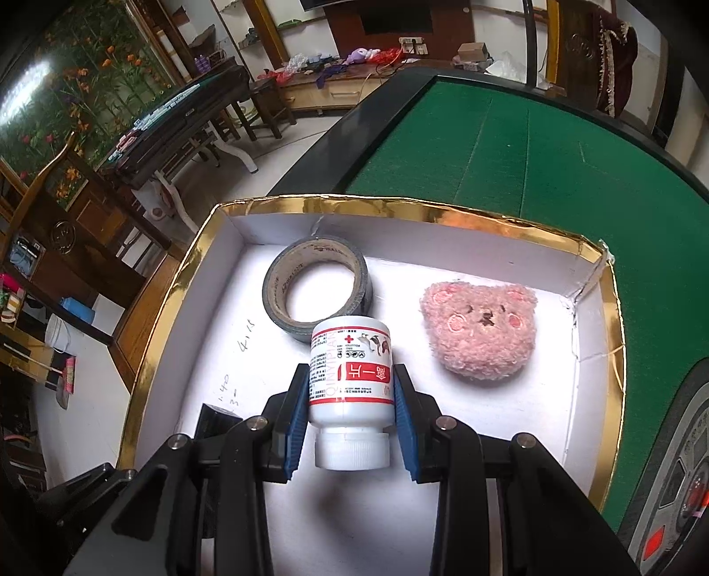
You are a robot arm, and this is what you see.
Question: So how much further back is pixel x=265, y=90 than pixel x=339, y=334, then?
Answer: 136.3 cm

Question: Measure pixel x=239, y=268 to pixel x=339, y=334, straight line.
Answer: 10.7 cm

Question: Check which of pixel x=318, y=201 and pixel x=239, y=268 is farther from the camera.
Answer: pixel x=239, y=268

